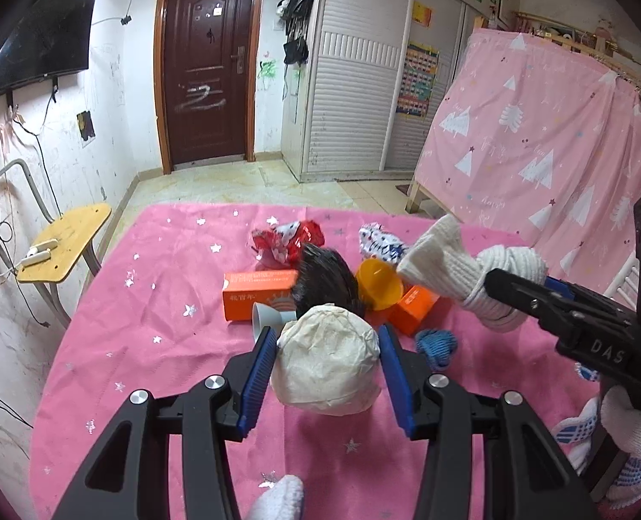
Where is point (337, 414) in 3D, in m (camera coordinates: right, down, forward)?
(0.008, 0.071, 0.105)

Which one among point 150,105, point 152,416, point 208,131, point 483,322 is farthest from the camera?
point 208,131

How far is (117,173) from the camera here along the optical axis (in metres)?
1.50

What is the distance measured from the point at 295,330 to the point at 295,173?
2.13m

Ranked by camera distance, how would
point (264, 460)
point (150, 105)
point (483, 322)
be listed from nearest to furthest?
point (264, 460)
point (483, 322)
point (150, 105)

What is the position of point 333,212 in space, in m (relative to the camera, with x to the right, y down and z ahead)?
(0.016, -0.059, 0.320)

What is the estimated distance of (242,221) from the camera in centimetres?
28.8

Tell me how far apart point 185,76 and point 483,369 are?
8.373 ft

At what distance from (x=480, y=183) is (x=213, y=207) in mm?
1443

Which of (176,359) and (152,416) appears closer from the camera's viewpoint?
(152,416)

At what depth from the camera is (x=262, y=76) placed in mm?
1836

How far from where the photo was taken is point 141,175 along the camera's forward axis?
6.425 feet

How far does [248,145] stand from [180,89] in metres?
0.88

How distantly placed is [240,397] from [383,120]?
2233mm

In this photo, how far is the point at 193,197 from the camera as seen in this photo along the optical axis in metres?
1.77

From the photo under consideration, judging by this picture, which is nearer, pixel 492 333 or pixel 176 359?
pixel 176 359

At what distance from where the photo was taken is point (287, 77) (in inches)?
70.02

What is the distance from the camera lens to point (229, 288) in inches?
7.31

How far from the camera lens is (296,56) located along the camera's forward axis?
138.3 centimetres

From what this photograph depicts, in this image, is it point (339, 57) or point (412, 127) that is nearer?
point (339, 57)

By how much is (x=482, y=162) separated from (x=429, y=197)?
48.9 cm

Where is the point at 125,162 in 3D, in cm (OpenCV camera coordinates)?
(-165.0, -84.1, 165.4)

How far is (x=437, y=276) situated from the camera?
153mm
